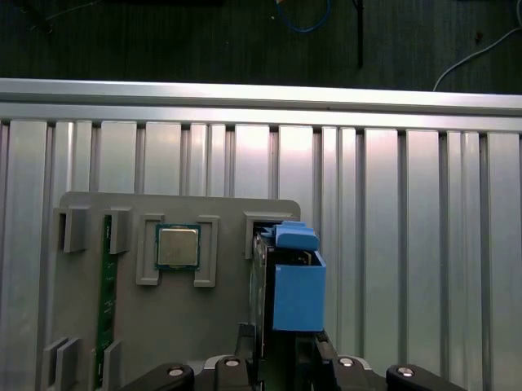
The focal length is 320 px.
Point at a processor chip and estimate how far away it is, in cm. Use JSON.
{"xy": [176, 240], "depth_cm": 26.2}
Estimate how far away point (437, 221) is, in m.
0.295
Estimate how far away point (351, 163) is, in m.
0.294
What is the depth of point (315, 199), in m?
0.292
